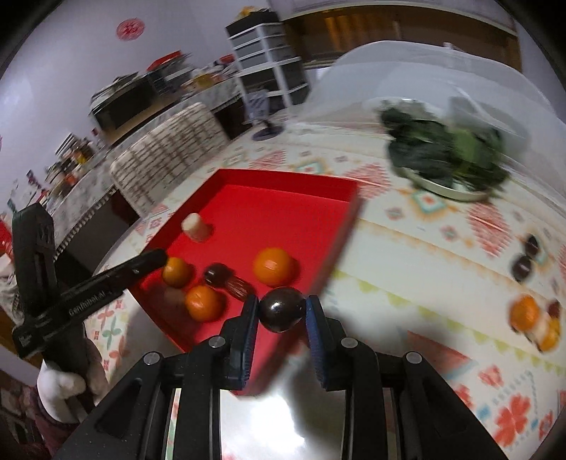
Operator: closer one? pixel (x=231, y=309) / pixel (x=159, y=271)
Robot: pixel (x=231, y=309)
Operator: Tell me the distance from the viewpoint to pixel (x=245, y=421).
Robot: 133 millimeters
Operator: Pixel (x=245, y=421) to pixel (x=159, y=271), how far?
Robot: 224 millimeters
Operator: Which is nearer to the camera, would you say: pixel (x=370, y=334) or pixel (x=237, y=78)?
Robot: pixel (x=370, y=334)
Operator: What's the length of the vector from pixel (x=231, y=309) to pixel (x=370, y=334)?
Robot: 131 millimeters
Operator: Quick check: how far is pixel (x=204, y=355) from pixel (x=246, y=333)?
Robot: 22 millimeters
